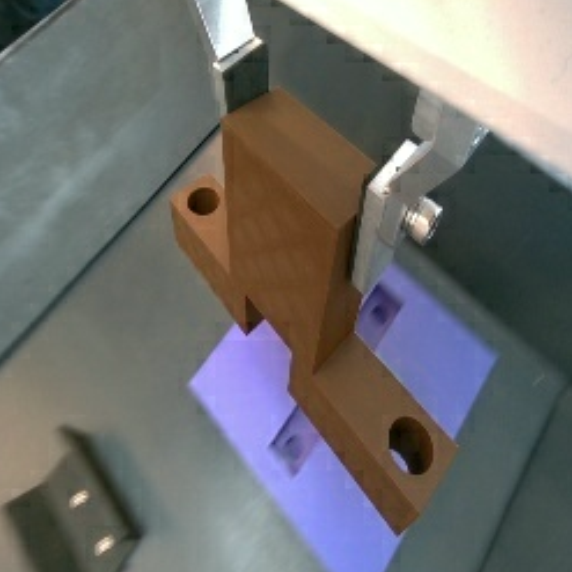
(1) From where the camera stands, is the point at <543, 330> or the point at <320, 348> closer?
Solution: the point at <320, 348>
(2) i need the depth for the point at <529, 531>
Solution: 13.7 inches
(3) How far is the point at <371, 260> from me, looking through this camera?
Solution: 4.7 inches
